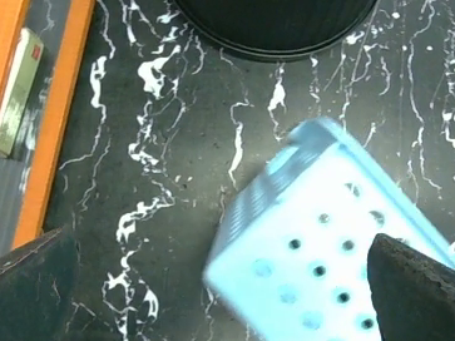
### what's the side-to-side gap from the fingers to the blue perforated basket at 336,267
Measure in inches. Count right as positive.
+2

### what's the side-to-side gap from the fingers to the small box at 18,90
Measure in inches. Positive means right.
-7

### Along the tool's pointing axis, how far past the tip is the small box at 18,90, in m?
0.26

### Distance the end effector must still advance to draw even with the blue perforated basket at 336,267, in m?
0.02

